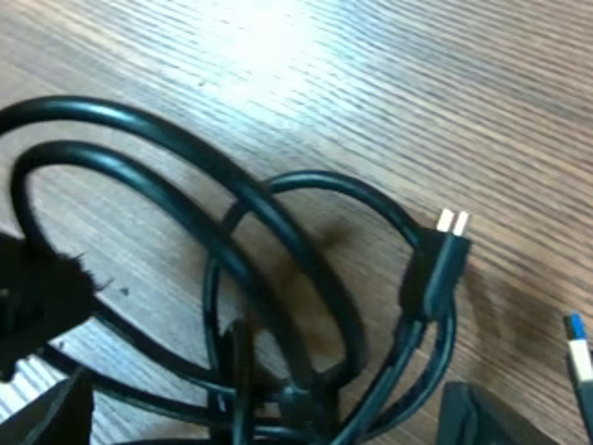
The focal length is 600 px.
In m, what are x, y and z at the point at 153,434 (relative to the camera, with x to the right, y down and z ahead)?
(-0.054, 0.079, 0.224)

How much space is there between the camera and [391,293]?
7.59 inches

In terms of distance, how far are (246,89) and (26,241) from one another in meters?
0.10

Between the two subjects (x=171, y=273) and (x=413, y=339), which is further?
(x=171, y=273)

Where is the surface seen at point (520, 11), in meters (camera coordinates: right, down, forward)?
(0.069, -0.065, 0.183)

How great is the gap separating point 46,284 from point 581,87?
164 mm

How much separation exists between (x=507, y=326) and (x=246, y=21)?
0.14 meters

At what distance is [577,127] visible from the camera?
17.5 centimetres

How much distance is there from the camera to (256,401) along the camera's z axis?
0.615 feet

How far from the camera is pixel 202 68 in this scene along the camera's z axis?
0.23 metres

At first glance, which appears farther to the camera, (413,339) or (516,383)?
(516,383)

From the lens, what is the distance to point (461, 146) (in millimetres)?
187

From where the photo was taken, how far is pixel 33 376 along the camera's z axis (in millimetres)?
249

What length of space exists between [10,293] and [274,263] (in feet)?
0.28

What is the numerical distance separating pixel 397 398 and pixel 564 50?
0.12 meters

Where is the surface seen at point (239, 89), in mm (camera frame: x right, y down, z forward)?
(-21, -50, 220)

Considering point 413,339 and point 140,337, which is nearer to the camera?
point 413,339

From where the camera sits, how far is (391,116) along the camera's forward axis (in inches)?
7.74

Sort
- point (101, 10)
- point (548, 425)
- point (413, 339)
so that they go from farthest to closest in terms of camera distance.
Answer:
point (101, 10) → point (548, 425) → point (413, 339)

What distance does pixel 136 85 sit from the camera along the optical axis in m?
0.24

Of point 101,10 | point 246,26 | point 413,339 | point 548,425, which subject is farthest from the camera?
point 101,10

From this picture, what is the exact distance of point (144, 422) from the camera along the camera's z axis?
22.6 cm

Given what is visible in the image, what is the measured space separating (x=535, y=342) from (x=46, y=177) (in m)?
0.20
